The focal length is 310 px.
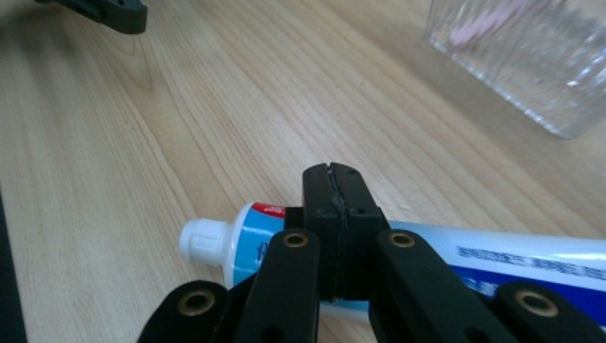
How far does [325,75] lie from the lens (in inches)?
7.28

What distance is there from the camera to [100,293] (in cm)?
14.3

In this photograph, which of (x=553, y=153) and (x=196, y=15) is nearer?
(x=553, y=153)

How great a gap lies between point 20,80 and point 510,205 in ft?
1.01

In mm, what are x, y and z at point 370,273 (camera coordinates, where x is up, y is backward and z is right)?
(-25, -76, 17)

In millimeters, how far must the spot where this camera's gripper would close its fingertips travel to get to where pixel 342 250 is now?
38

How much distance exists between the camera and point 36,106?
7.88 inches

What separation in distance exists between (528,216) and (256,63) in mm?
166

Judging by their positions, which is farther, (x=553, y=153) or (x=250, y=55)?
(x=250, y=55)

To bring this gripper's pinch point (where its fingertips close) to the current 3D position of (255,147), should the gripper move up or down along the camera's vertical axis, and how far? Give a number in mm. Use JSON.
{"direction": "up", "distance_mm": 19}

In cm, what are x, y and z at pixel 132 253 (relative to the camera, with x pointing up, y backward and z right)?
(-4.0, -15.0, -8.3)

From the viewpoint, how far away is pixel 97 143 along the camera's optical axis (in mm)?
181

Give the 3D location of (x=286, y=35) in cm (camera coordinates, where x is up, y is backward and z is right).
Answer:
(8.9, -20.3, -1.0)

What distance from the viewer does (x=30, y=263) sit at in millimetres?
153

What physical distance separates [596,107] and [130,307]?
22.0cm

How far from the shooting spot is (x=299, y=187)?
0.509 ft

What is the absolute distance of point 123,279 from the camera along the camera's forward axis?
14.5cm

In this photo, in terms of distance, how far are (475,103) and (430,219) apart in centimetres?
7.1

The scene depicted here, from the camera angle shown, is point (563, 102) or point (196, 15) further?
point (196, 15)

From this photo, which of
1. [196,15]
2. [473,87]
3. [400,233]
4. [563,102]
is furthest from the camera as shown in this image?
[196,15]

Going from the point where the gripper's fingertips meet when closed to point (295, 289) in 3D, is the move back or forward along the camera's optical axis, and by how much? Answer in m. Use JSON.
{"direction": "back", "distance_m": 0.057}

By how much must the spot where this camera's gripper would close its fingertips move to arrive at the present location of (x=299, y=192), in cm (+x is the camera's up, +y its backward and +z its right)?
(-0.4, -4.2, -1.0)

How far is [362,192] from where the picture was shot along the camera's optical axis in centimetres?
8.7

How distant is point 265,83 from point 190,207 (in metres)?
0.09

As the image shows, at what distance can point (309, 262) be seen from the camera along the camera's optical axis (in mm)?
63

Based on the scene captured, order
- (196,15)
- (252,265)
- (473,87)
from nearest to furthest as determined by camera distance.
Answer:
(252,265) → (473,87) → (196,15)

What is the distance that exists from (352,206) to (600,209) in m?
0.13
